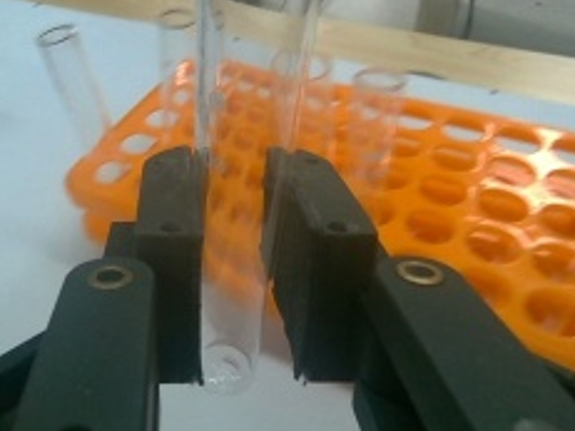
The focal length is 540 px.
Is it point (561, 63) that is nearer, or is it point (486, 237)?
point (486, 237)

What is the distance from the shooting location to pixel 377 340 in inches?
3.03

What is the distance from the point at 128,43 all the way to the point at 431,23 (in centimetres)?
132.2

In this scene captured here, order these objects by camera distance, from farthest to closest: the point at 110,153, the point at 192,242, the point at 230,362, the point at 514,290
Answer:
1. the point at 110,153
2. the point at 514,290
3. the point at 230,362
4. the point at 192,242

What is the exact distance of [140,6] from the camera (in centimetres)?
51.3

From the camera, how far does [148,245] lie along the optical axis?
76 millimetres

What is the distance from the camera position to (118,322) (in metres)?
0.062

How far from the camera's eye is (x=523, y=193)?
23.5 centimetres

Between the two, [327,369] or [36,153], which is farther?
[36,153]

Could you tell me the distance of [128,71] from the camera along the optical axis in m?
0.391

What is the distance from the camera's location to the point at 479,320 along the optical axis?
0.069 metres

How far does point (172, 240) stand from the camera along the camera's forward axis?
0.250ft

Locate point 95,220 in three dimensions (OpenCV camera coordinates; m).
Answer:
(-0.091, 0.003, 0.247)

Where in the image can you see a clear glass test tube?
[252, 88]

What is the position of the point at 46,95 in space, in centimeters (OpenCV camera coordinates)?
(-17.4, -8.6, 36.6)

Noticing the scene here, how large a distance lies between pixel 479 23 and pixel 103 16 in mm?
1324

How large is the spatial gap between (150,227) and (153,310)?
1.5cm

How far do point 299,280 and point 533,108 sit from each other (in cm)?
32.8
